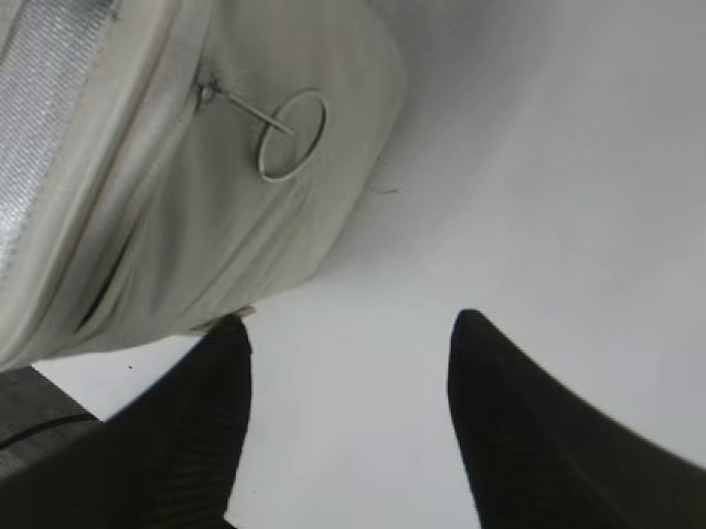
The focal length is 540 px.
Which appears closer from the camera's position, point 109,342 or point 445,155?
point 109,342

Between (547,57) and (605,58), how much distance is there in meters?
0.020

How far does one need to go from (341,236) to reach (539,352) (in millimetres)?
94

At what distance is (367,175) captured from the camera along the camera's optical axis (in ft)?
0.734

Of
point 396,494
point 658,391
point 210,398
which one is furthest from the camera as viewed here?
point 396,494

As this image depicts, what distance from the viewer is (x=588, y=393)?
205 millimetres

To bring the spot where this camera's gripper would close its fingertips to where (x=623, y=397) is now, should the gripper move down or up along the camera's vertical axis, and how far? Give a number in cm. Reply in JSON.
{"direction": "down", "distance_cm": 3.1}

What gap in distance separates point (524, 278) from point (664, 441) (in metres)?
0.075

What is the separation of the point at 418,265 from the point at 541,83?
8.6cm

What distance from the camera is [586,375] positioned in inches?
8.08

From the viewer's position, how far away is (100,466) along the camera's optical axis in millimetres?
67

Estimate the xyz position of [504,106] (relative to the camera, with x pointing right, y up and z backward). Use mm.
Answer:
(59, 55, -214)

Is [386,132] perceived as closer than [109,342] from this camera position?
No

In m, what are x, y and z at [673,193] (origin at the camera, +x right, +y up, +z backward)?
(0.114, 0.018, -0.196)

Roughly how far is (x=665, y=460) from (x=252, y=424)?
211 mm

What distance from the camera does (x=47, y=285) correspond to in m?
0.109

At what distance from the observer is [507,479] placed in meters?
0.084

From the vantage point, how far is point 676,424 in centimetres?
19.5

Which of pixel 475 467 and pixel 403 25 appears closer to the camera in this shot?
pixel 475 467

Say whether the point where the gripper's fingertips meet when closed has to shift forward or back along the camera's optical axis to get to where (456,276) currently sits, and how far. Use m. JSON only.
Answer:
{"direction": "forward", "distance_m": 0.100}

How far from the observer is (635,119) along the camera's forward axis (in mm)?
199

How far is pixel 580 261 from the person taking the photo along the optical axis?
206 millimetres

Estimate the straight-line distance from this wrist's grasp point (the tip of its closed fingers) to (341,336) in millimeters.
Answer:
117

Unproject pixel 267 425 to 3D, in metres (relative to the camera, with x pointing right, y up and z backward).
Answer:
(-0.040, -0.083, -0.249)

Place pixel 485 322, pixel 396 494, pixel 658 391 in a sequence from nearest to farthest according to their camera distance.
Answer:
pixel 485 322 → pixel 658 391 → pixel 396 494

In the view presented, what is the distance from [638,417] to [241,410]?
15.7 cm

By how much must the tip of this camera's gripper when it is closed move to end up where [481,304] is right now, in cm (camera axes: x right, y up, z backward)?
(5.2, 0.1, -9.7)
